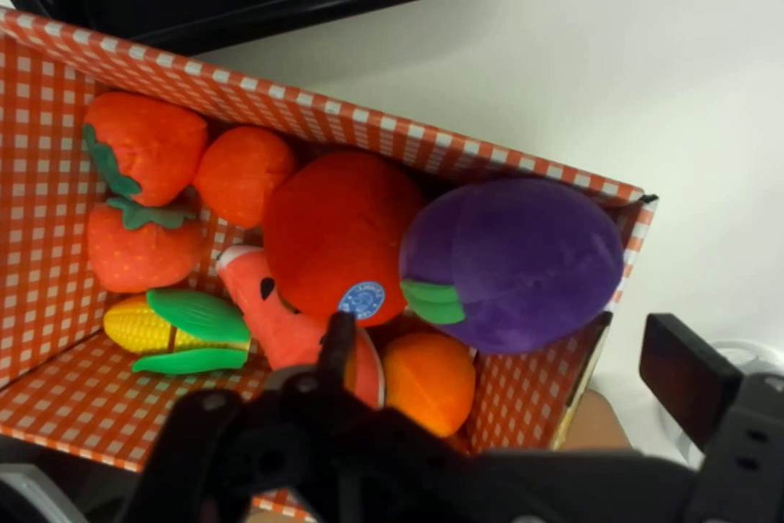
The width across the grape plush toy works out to 81 millimetres.
